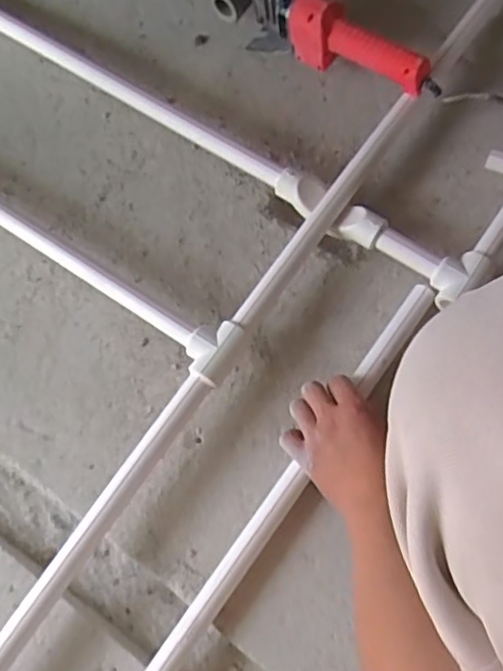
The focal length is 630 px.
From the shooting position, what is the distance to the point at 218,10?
29.77 inches

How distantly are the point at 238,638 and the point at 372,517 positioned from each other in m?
0.195

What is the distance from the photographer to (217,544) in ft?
2.035

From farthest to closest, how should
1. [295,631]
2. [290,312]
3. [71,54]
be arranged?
[71,54], [290,312], [295,631]

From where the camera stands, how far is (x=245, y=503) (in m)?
0.629

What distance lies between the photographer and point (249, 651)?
58.7 centimetres

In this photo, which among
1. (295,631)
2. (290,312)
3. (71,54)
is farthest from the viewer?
(71,54)

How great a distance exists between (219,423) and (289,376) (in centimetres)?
9.0

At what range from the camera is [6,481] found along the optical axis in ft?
2.206

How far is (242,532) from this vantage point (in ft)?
1.987

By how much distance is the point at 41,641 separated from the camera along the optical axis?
60.8 centimetres

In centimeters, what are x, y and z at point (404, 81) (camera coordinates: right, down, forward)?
(16.8, -27.6, 68.7)

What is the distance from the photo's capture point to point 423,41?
2.595ft

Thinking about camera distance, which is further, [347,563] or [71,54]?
[71,54]

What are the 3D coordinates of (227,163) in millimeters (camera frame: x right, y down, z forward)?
(-27, -202, 745)

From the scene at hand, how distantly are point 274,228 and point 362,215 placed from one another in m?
0.112

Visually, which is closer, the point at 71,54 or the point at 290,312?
the point at 290,312

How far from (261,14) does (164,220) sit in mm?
272

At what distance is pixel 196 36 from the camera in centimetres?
81.8

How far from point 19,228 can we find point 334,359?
0.379 meters

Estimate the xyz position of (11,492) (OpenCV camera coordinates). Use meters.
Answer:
(-0.255, 0.168, 0.671)

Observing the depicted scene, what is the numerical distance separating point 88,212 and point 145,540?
386mm

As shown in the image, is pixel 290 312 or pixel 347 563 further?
pixel 290 312
